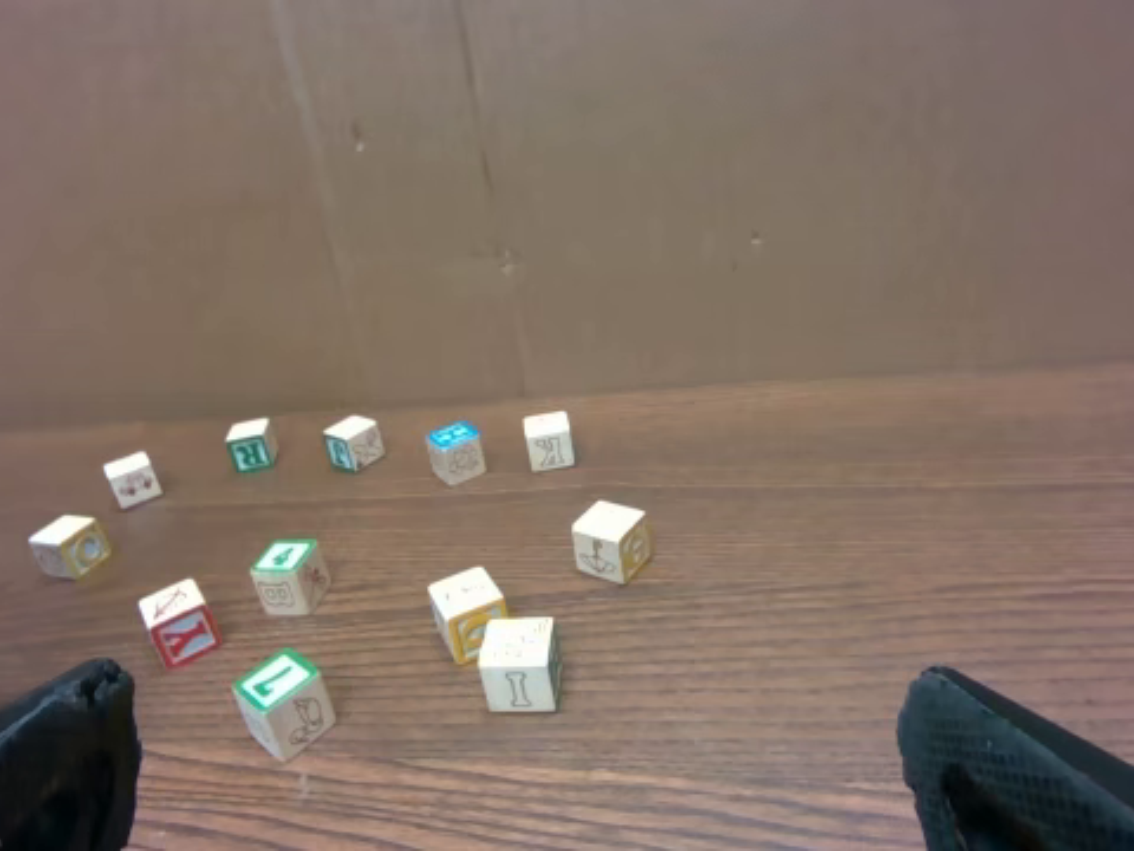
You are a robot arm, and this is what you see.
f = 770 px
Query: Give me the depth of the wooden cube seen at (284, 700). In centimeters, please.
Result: 33 centimeters.
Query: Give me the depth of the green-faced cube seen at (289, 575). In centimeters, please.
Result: 42 centimeters.
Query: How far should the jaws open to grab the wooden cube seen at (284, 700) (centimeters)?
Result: 4 centimeters.
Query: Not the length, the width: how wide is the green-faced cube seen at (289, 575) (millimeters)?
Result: 42 millimeters.
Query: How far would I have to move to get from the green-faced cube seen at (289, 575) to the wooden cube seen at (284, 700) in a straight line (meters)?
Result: 0.10 meters.
